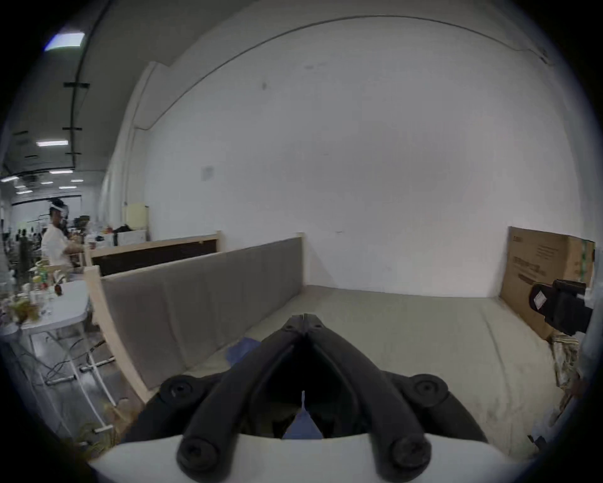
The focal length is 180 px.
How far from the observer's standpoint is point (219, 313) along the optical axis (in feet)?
1.979

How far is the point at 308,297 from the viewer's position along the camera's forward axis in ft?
3.688

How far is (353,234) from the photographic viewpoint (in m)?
1.189

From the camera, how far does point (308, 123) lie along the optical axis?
1206 millimetres

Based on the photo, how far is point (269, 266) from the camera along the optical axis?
2.987ft

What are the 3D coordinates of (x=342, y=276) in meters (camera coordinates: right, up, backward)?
(0.296, -0.250, -1.254)

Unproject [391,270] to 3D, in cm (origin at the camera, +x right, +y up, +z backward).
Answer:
(60.5, -19.5, -110.4)

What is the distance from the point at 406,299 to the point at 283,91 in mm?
1942

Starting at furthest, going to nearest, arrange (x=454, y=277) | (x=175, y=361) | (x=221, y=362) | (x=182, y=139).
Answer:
(x=182, y=139) → (x=454, y=277) → (x=221, y=362) → (x=175, y=361)

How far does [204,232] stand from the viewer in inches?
71.10

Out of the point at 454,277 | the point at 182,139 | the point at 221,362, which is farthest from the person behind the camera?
the point at 182,139

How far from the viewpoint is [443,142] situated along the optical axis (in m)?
0.833

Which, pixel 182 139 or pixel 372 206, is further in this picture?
pixel 182 139

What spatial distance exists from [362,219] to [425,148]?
0.681 m

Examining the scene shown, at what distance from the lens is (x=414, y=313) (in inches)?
31.31

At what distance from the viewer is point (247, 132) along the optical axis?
4.714ft

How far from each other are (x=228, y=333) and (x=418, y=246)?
118.5 centimetres

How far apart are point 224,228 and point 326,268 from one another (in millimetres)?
1058

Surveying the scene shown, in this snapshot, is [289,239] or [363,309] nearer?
[363,309]

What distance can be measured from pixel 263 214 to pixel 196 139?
1.476 meters

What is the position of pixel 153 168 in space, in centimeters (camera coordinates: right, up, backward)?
(-263.9, 130.2, -229.9)

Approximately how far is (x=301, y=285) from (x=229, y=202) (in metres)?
1.033

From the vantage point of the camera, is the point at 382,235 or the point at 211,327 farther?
the point at 382,235
